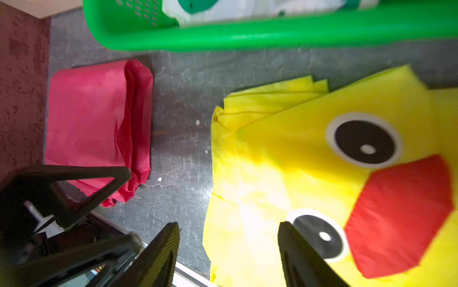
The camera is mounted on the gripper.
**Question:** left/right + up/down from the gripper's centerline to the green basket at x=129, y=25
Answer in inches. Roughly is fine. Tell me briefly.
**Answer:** Correction is 5 inches to the left and 5 inches up.

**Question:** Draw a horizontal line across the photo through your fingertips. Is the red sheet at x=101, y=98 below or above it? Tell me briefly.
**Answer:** The red sheet at x=101, y=98 appears above the fingertips in the photo.

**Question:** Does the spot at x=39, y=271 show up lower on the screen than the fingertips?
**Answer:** Yes.

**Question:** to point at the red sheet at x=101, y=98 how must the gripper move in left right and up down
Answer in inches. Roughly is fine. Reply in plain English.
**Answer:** Needs 8 inches to the left and 1 inch up to point at the red sheet at x=101, y=98.

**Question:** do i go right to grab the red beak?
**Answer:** yes

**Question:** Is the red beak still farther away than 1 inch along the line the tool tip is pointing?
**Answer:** yes

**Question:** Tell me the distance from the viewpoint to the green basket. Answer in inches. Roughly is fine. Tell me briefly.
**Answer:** Its depth is about 8 inches.

